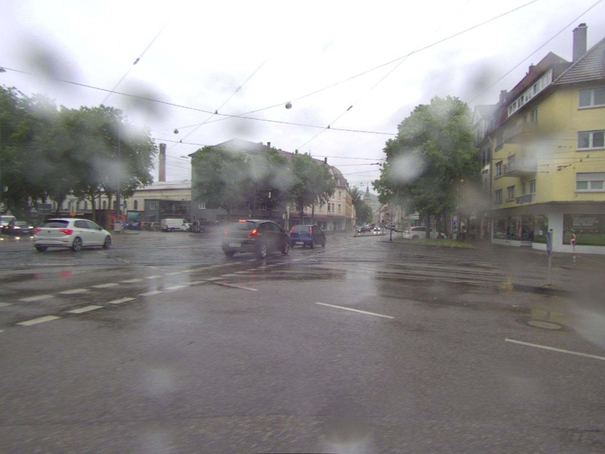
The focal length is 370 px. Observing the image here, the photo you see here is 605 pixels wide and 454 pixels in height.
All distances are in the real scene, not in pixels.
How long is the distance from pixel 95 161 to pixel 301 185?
32.8 meters

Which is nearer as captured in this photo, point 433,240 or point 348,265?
point 348,265

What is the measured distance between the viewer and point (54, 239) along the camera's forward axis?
1508cm

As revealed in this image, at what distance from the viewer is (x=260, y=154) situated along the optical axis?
6528 centimetres

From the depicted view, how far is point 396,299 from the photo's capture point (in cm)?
722

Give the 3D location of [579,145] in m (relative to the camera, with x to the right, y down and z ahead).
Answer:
(19.20, -5.44, 26.19)

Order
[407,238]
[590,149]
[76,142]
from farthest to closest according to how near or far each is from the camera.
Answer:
[76,142] → [407,238] → [590,149]

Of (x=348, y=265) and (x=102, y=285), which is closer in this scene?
(x=102, y=285)

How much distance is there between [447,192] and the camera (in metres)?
34.8

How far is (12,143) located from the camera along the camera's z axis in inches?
2249

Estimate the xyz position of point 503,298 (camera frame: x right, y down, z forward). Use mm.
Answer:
(4083, 1399, 7614)

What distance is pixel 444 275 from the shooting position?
437 inches

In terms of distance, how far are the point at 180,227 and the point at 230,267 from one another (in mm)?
55139

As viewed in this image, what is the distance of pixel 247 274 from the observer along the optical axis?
47.5 ft

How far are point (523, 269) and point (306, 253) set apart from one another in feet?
39.6

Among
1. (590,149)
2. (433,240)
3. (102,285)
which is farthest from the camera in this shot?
(433,240)

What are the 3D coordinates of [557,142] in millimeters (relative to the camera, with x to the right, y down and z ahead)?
(18039, -5720, 26684)

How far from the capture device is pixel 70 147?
52546 millimetres

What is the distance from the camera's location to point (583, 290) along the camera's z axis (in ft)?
28.2

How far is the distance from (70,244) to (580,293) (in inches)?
706

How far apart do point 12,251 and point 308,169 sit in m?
57.4

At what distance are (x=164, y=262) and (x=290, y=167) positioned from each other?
180 ft
